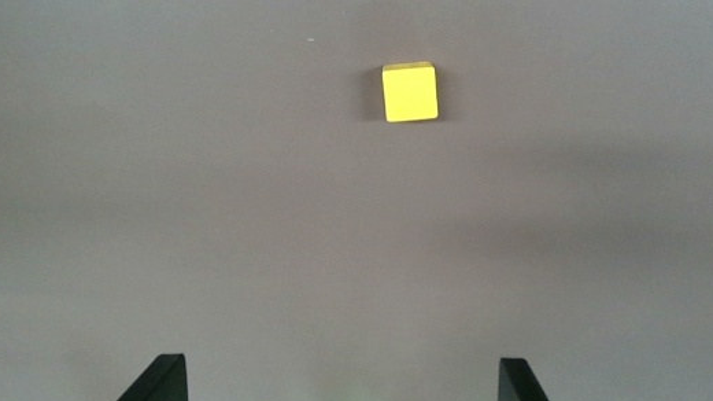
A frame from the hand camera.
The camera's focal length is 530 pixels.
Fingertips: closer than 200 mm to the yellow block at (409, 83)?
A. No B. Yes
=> A
